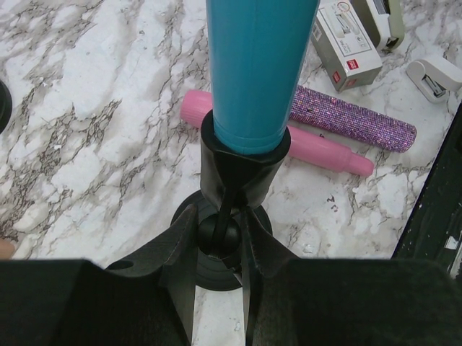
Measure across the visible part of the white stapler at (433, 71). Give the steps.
True span: about 5.4 cm
Opposite edges: (422, 58), (449, 90)
Apparent span = sqrt((449 - 422)^2 + (90 - 58)^2) = 42 px
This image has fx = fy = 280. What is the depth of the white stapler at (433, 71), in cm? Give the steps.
Distance from the camera = focal length * true span / apparent span = 280 * 5.4 / 42 = 36.0 cm
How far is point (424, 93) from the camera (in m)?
0.385
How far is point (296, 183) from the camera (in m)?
0.341
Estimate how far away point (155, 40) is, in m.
0.376
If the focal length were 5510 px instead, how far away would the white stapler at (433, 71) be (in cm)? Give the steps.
Distance from the camera = focal length * true span / apparent span = 5510 * 5.4 / 42 = 708.4 cm
